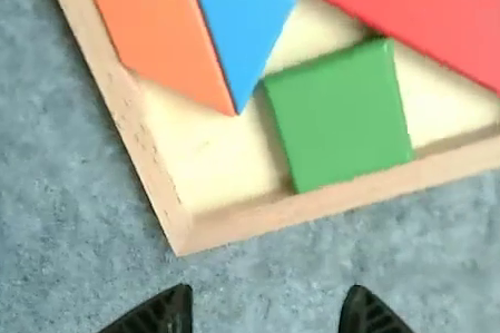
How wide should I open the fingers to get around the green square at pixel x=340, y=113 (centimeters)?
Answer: 3.4 centimeters
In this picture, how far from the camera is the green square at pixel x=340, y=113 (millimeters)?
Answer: 141 millimeters
